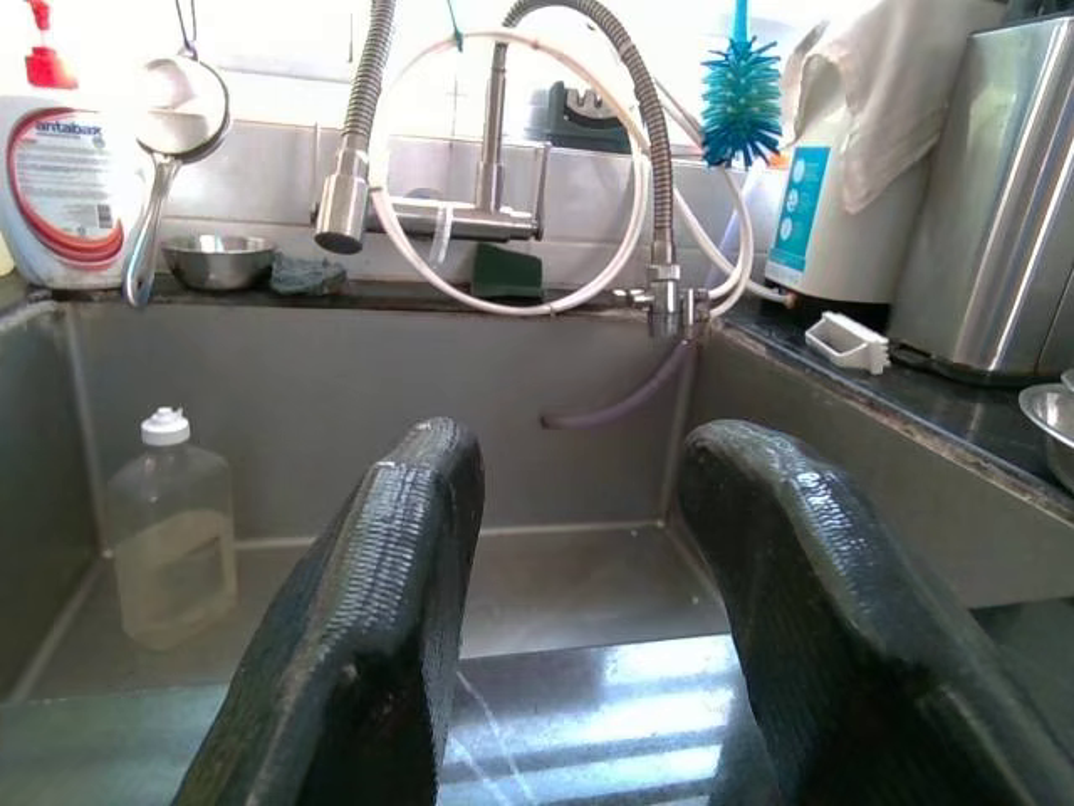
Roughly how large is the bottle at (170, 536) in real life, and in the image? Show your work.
True span ≈ 17.0 cm
Opposite edges: (162, 408), (177, 643)
Apparent span = √((177 − 162)² + (643 − 408)²) = 235 px
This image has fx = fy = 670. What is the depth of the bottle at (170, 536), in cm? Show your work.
Depth = focal length × true span / apparent span = 670 × 17.0 / 235 = 48.5 cm
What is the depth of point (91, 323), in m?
0.502
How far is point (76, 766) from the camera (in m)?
0.129
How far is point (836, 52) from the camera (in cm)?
50.8
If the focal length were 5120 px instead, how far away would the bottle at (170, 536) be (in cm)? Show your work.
Depth = focal length × true span / apparent span = 5120 × 17.0 / 235 = 370.4 cm
